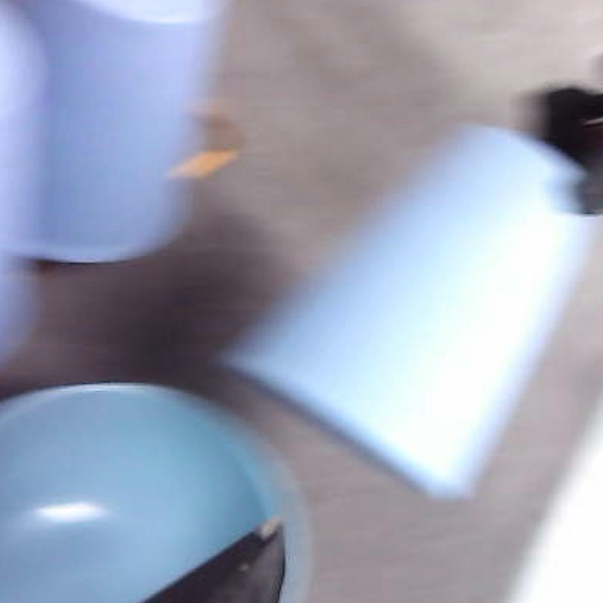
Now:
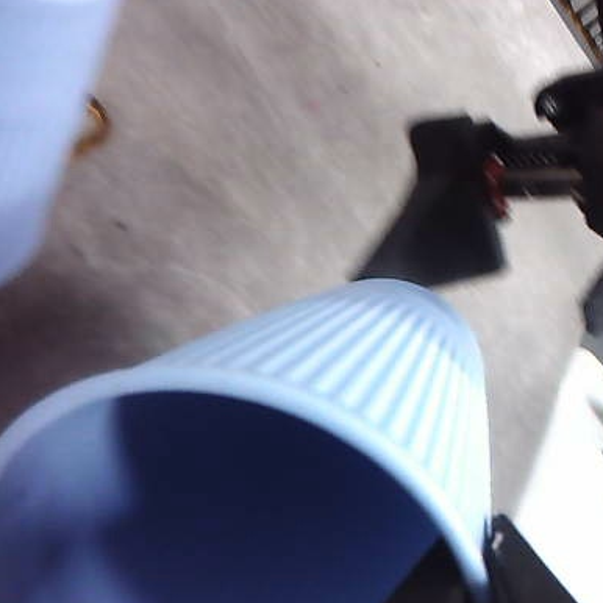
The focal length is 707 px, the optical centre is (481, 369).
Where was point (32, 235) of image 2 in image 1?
[185, 203]
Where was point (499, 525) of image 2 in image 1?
on the gripper
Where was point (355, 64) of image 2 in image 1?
[438, 78]
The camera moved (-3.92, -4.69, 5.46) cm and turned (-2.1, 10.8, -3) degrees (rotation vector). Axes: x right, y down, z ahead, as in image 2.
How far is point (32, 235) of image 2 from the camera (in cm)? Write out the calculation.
Same point in image 1: (185, 203)
Lens distortion: small
With the camera's turn undone = (185, 203) rotated by (2.1, -10.8, 3) degrees = (20, 135)
Shift in y = 135 - 235 = -100 px
Pixels from centre = 135 - 369 = -234 px
Depth = (focal length × move down - pixels from centre × move ahead) / shift = (707 × (-4.69) - (-234) × 5.46) / (-100) = (-3315.83 - (-1277.64)) / (-100) = -2038.19 / (-100) = 20.4 cm
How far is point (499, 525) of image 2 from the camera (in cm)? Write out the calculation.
Same point in image 1: it moves with the camera, so can't triangulate
Depth ≈ 11.6 cm
